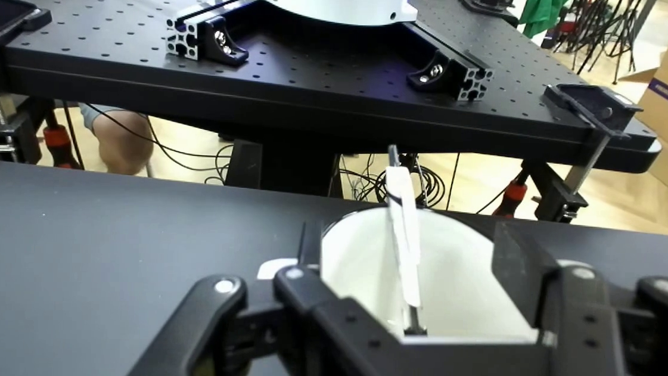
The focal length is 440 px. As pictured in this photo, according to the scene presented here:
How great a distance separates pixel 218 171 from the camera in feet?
4.30

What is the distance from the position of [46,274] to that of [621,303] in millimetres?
279

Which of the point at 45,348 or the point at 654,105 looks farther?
the point at 654,105

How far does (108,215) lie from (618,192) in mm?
2243

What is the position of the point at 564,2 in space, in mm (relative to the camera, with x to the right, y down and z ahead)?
(1404, -1137, 2696)

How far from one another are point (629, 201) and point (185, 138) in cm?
189.5

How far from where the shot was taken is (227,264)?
28.0 centimetres

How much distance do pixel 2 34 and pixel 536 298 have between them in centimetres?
39.8

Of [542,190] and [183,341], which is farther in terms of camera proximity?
[542,190]

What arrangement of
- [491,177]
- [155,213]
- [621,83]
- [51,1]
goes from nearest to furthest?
[155,213]
[51,1]
[491,177]
[621,83]

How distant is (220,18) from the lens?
0.38m

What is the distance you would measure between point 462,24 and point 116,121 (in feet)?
2.58

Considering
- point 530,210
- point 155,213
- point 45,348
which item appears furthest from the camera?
point 530,210

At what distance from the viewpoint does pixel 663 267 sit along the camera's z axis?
1.143 feet

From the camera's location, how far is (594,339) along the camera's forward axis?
0.287ft

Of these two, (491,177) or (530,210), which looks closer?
(530,210)

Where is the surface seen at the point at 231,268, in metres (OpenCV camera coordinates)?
(-0.066, 0.051, 0.278)

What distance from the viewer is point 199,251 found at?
28.5 centimetres

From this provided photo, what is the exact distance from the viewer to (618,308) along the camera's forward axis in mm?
110

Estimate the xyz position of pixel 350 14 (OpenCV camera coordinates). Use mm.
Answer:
(16, -168, 425)

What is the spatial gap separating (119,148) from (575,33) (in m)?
4.07

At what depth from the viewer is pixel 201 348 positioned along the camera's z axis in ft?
0.30

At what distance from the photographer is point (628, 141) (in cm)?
39.9
